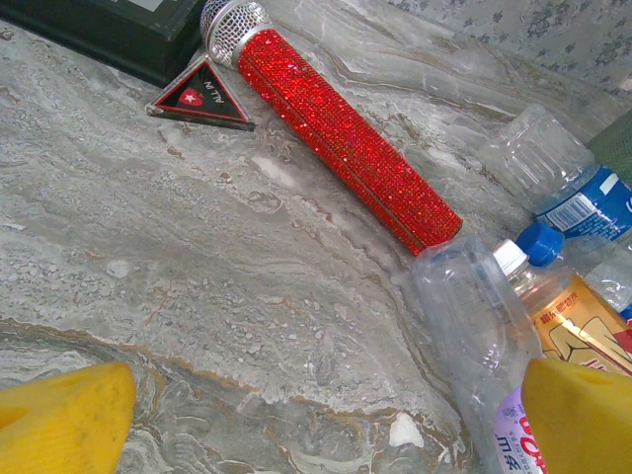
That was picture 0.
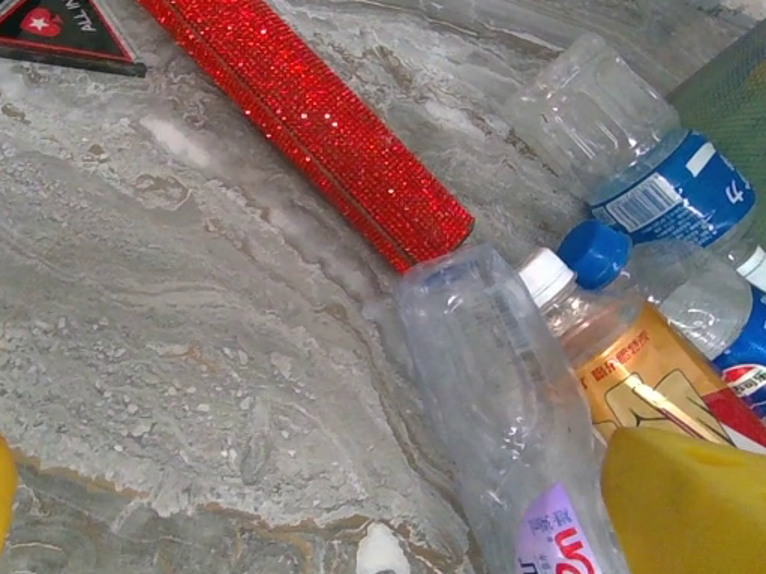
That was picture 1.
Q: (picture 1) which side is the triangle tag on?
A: Left.
